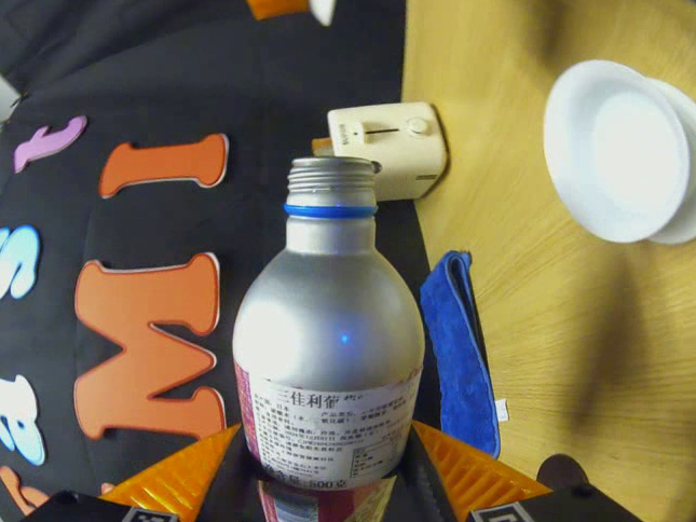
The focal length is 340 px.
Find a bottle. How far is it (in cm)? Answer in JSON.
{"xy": [327, 326], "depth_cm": 8.7}
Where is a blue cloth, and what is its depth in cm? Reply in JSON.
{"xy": [447, 293], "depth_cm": 44.5}
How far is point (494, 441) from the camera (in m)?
0.32
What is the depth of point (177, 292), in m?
0.58
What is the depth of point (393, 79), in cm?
55.4
